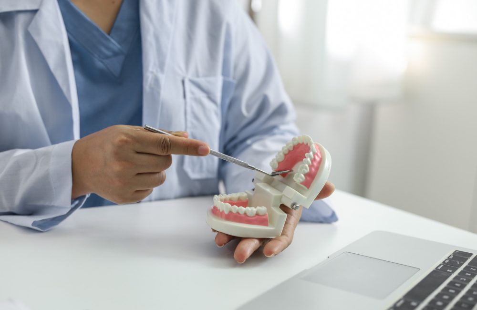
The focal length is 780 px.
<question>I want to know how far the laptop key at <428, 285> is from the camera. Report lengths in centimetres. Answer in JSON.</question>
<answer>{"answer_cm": 70.9}</answer>
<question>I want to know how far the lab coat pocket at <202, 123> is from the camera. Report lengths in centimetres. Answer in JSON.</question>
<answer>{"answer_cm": 103.5}</answer>
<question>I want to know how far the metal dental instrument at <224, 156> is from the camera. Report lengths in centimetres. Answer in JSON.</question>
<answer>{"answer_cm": 76.9}</answer>
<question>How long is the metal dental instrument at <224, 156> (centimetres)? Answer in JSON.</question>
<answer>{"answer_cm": 15.1}</answer>
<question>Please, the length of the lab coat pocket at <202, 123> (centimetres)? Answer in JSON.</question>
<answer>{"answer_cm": 13.3}</answer>
